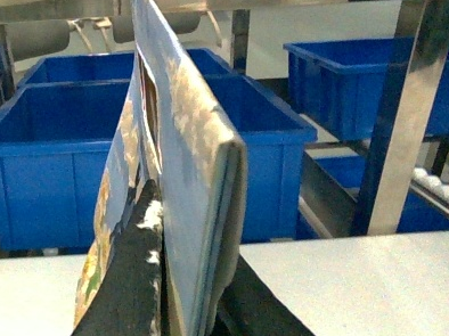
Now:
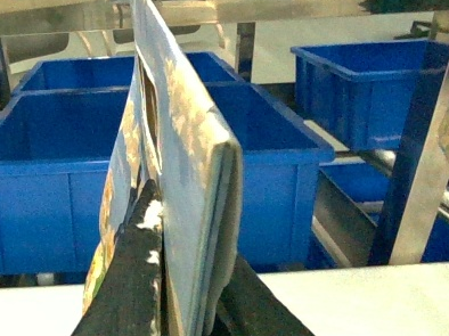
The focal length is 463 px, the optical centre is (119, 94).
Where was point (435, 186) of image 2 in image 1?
[406, 161]
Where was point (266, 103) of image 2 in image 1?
[257, 92]
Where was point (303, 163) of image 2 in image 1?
[289, 143]
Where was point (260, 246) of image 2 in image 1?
[251, 222]
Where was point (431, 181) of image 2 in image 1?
[402, 156]
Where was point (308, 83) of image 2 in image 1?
[300, 78]
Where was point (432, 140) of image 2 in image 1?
[401, 118]
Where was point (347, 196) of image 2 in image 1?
[331, 177]
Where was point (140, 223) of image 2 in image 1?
on the gripper
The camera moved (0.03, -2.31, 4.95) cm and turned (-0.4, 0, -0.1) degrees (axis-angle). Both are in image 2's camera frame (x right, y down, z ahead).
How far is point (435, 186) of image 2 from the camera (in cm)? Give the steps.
Same point in image 1: (406, 161)
Lens distortion: small
With the camera's turn undone = (406, 161) rotated by (0.4, 0, 0.1) degrees = (406, 158)
Disparity in x = 406 - 435 = -29 px
Pixels from centre = 406 - 119 = 287 px
Depth = (focal length * move right - pixels from centre * move ahead) / disparity = (463 * 0.03 - 287 * 4.95) / (-29) = (13.89 - 1420.65) / (-29) = -1406.76 / (-29) = 48.5 cm
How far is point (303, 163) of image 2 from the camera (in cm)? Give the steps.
Same point in image 1: (289, 143)
Lens distortion: small
With the camera's turn undone = (289, 143) rotated by (0.4, 0, 0.1) degrees = (289, 140)
Disparity in y = 140 - 163 = -23 px
Pixels from centre = 140 - 94 = 46 px
Depth = (focal length * move down - pixels from centre * move ahead) / disparity = (463 * (-2.31) - 46 * 4.95) / (-23) = (-1069.53 - 227.7) / (-23) = -1297.23 / (-23) = 56.4 cm
